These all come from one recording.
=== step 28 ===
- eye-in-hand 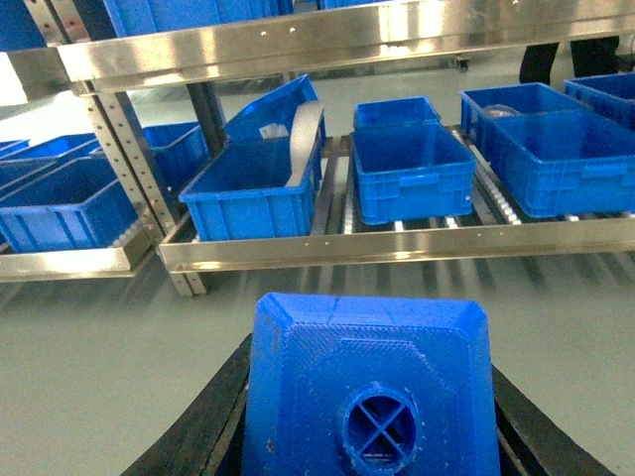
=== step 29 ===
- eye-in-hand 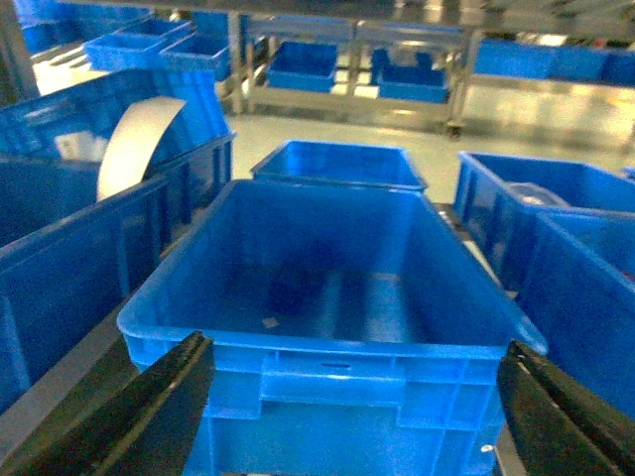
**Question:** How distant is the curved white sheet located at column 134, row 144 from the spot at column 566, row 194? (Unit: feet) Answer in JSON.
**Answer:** {"answer_ft": 3}

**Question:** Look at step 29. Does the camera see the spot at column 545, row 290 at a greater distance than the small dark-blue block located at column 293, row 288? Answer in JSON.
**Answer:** {"answer": false}

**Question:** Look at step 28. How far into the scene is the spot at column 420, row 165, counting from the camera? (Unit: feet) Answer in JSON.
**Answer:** {"answer_ft": 5}

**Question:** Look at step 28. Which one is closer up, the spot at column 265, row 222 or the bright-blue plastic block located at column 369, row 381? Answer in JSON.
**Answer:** {"answer": "bright-blue plastic block located at column 369, row 381"}

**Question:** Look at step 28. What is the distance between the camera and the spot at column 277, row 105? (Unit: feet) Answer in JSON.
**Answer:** {"answer_ft": 5}

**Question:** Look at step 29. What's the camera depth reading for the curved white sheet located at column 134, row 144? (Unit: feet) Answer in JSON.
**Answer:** {"answer_ft": 2}

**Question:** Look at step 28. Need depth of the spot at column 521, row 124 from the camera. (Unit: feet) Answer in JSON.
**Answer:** {"answer_ft": 4}

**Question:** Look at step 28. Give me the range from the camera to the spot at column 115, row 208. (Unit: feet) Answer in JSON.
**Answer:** {"answer_ft": 4}

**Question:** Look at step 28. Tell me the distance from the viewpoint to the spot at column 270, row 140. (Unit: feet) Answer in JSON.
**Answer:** {"answer_ft": 5}

